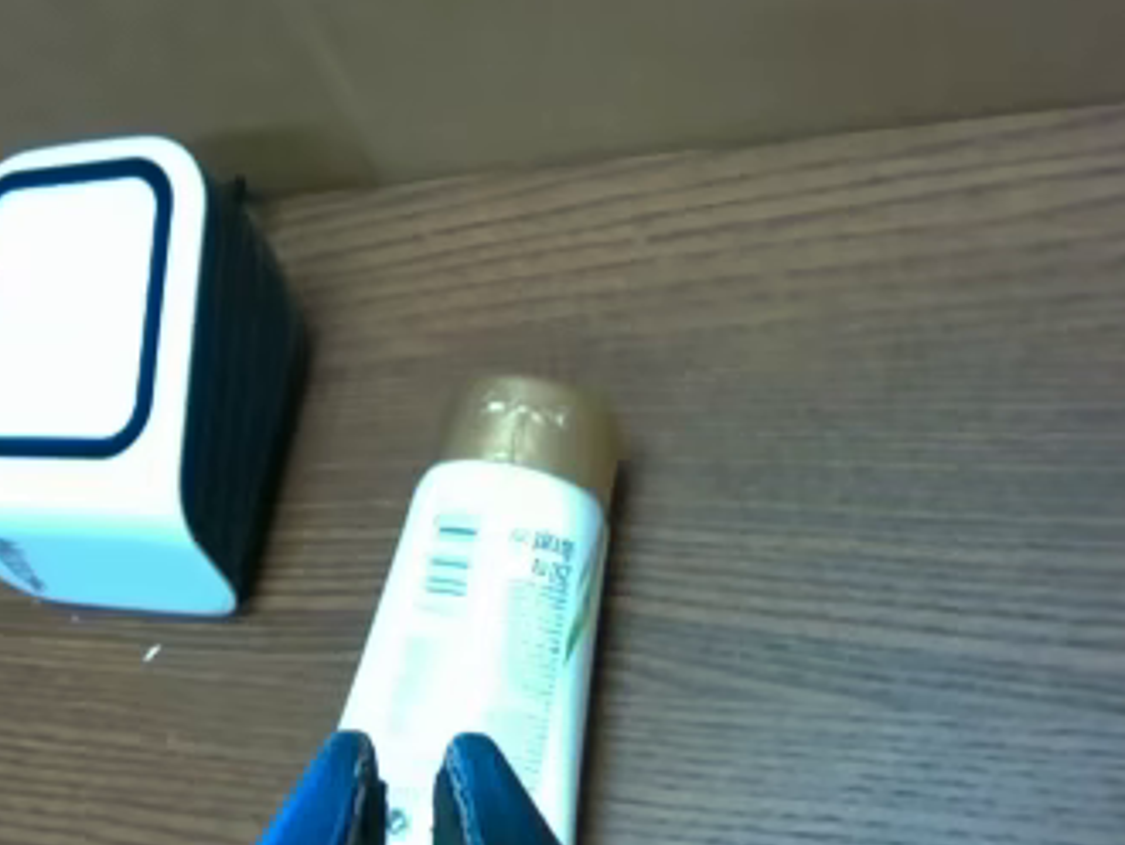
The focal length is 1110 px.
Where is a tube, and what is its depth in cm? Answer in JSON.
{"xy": [475, 662], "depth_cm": 25.3}
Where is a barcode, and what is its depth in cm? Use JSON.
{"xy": [455, 526], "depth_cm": 26.8}
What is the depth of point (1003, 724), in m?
0.246
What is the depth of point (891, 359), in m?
0.298
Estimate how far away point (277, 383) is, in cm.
34.4
